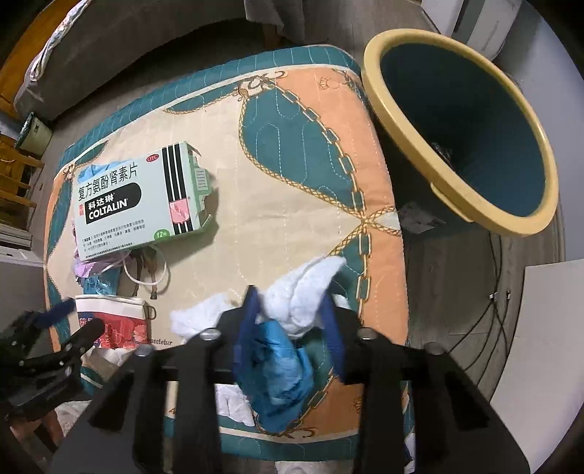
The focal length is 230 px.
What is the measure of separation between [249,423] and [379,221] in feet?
0.597

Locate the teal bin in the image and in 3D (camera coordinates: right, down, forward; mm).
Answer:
[464,124], at (281, -183, 242)

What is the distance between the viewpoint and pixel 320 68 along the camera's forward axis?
171 mm

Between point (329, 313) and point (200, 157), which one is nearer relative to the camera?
point (329, 313)

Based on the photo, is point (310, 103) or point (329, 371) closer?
point (329, 371)

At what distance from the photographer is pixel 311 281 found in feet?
0.397

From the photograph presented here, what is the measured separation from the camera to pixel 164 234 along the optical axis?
0.487ft

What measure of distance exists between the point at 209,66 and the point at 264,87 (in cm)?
55.7

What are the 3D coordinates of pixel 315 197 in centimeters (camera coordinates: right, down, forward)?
(1.8, -2.8, 15.2)

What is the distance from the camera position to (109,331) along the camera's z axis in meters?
0.148

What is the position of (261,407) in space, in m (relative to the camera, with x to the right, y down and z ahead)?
(-0.015, 0.095, 0.099)

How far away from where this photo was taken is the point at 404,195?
0.655ft

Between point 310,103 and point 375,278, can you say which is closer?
point 375,278

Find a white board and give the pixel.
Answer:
(548,345)

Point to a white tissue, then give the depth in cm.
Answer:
[302,288], 12.0 cm

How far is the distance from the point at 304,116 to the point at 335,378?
0.658 feet

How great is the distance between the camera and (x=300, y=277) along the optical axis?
4.88 inches

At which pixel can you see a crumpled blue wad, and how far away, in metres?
(281, 368), 0.107 metres

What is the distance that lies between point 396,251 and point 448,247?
31.4cm

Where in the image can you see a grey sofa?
[125,38]

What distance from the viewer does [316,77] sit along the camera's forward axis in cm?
17.0

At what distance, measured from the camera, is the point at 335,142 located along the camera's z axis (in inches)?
6.19
